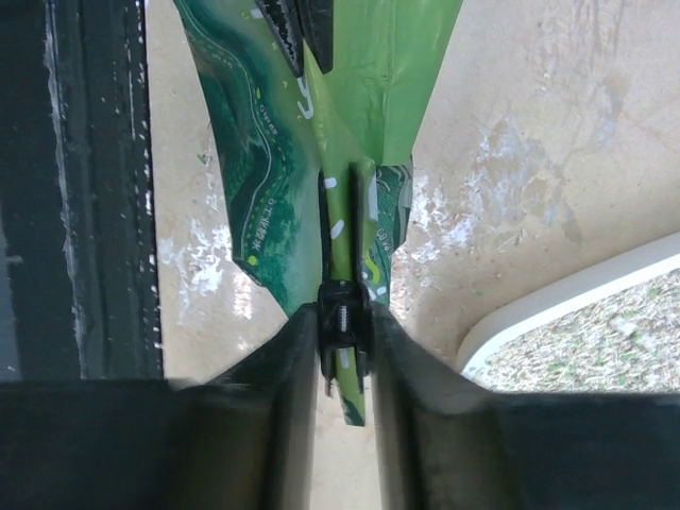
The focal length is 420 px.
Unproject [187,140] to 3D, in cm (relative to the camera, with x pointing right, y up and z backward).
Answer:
(-12.0, 9.0, -31.1)

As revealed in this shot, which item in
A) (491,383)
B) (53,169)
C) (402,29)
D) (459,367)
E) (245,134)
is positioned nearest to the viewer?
(402,29)

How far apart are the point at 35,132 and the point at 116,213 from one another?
0.08m

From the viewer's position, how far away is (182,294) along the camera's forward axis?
1.098 feet

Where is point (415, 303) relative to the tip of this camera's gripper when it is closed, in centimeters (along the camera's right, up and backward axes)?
(5.6, -1.6, -19.1)

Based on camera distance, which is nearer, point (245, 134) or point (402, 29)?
point (402, 29)

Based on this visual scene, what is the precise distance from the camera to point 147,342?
0.34 m

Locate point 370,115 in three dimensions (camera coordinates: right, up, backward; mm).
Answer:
(8, 53, -151)

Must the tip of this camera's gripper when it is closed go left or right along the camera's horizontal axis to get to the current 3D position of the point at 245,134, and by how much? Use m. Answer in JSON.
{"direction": "left", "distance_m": 0.042}

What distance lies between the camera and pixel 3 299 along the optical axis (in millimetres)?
323

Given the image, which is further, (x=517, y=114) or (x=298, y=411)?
(x=517, y=114)

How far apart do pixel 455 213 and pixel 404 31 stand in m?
0.20

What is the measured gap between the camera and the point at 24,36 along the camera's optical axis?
0.943 ft

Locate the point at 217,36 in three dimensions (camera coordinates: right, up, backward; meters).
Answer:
(-0.050, 0.086, -0.158)

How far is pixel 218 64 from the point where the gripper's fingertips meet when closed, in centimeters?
11.0

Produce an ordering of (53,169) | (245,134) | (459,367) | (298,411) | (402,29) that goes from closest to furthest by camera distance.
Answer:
(298,411) < (402,29) < (245,134) < (459,367) < (53,169)

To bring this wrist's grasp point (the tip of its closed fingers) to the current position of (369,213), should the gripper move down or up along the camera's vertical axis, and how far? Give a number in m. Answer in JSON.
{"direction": "up", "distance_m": 0.034}

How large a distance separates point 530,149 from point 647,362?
0.643ft

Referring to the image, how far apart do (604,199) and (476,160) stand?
0.355 ft

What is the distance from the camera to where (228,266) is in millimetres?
331

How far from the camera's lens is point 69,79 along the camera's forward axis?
0.970ft

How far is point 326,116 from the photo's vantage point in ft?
0.42

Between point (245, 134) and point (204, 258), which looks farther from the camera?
point (204, 258)

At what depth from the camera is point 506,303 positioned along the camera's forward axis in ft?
1.12

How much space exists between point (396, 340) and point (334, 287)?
0.04 meters

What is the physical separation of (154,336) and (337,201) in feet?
0.88

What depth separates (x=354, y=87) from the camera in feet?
0.47
